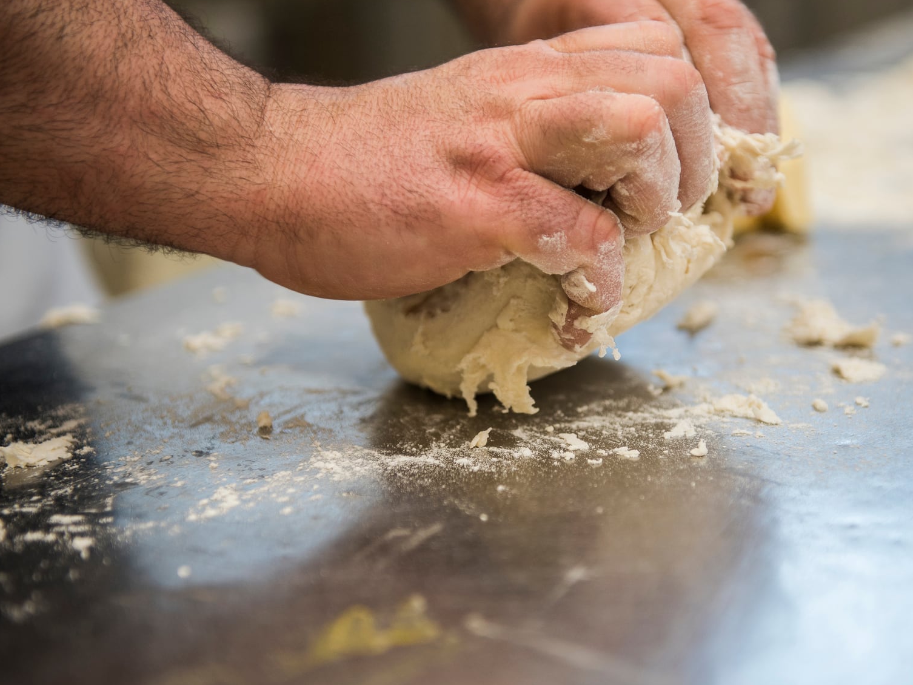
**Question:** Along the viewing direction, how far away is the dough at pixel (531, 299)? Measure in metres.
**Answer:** 0.405

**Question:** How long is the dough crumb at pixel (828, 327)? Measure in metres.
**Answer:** 0.032

